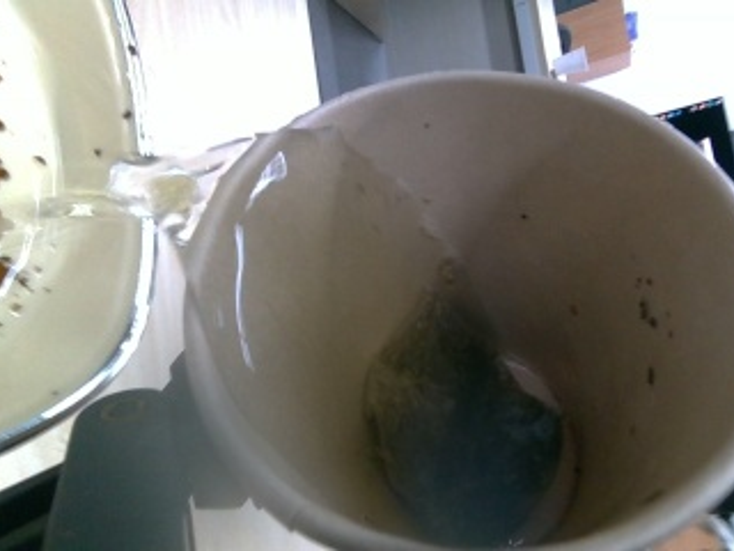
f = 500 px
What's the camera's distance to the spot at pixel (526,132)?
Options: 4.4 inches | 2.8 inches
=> 4.4 inches
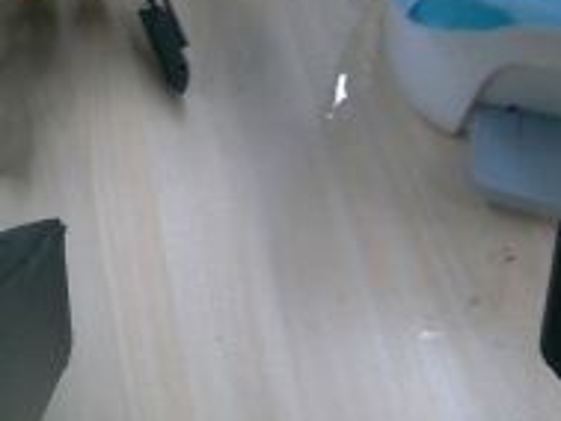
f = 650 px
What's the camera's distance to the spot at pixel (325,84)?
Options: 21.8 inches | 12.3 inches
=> 12.3 inches
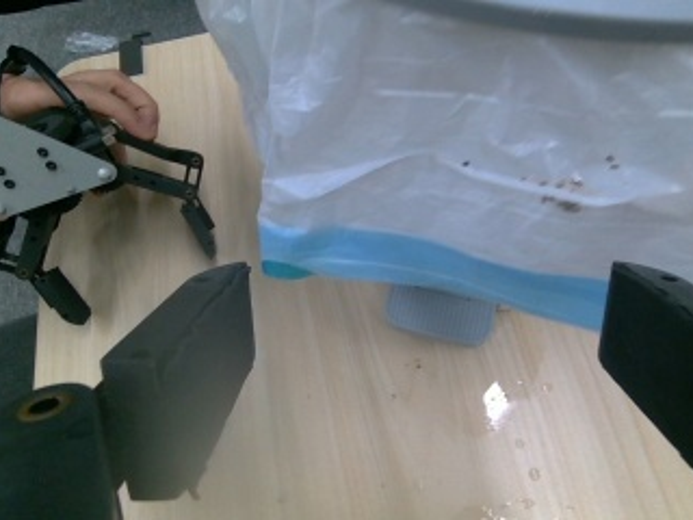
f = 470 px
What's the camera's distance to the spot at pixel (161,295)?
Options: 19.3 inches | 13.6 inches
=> 13.6 inches
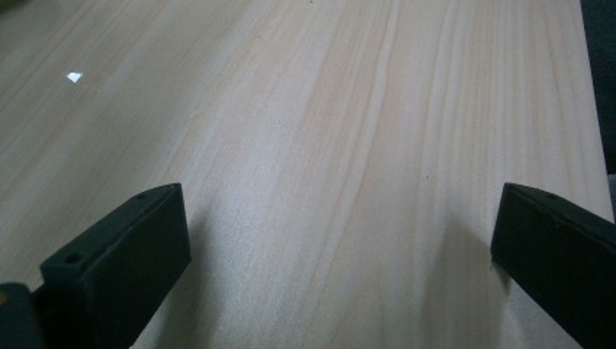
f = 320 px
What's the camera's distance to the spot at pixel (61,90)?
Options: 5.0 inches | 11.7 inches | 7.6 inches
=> 5.0 inches
